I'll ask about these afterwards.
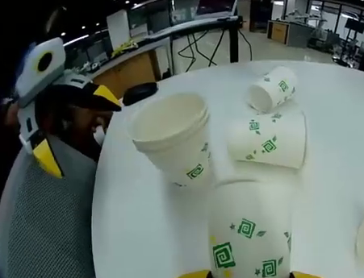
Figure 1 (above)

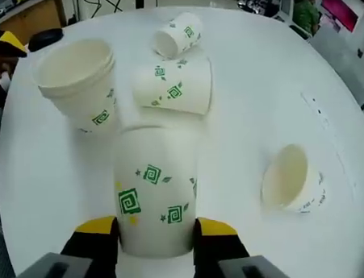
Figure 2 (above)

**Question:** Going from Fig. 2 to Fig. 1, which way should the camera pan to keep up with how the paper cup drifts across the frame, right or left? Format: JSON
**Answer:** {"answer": "right"}

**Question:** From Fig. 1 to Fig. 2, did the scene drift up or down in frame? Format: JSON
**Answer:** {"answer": "up"}

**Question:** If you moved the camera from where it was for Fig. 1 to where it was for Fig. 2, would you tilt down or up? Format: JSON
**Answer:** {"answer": "down"}

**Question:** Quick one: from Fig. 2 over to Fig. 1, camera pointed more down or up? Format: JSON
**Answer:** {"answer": "up"}

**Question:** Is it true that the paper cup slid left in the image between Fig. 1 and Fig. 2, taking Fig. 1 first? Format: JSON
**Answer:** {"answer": "yes"}

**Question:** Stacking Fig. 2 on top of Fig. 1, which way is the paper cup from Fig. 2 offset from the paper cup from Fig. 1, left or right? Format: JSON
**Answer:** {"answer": "left"}

